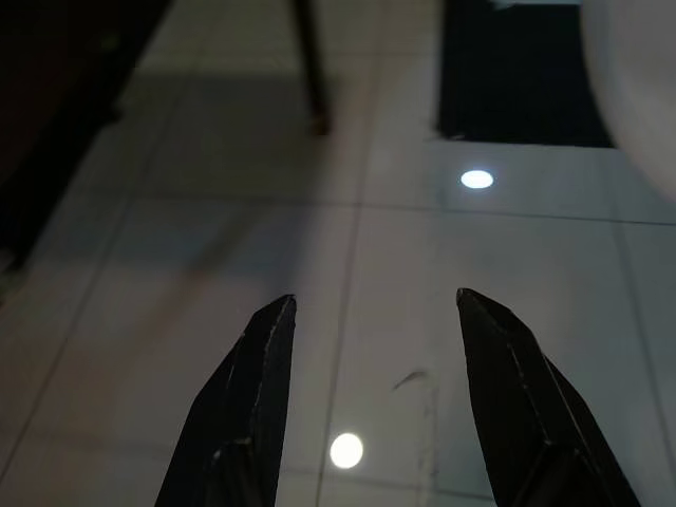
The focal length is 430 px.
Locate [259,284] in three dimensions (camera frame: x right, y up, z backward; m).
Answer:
(-0.160, -0.064, -0.827)

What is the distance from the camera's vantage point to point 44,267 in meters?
0.91

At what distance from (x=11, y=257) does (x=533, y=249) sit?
1.04 meters

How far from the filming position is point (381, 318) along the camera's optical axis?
773 millimetres

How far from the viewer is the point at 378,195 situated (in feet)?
2.92

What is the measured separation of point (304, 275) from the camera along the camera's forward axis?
82.6 centimetres

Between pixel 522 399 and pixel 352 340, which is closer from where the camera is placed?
pixel 522 399

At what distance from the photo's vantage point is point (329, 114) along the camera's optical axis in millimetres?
1007

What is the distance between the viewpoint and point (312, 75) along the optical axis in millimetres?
856

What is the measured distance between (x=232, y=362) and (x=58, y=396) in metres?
0.91

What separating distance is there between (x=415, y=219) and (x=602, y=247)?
350mm

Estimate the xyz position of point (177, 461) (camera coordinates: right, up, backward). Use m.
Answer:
(-0.024, -0.031, -0.063)

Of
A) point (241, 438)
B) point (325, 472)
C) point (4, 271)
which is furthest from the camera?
point (4, 271)

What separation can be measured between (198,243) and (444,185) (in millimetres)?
521

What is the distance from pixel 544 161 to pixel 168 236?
0.80 m

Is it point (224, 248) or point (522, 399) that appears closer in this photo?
point (522, 399)

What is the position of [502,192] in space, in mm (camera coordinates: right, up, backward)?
(321, 118, -865)

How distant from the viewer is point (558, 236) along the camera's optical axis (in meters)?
0.82

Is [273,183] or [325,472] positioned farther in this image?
[273,183]

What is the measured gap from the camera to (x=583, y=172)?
87.2 centimetres

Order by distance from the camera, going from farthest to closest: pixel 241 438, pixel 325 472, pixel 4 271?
pixel 4 271 → pixel 325 472 → pixel 241 438

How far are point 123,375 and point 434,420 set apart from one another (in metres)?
0.56

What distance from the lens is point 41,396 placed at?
79.9 centimetres
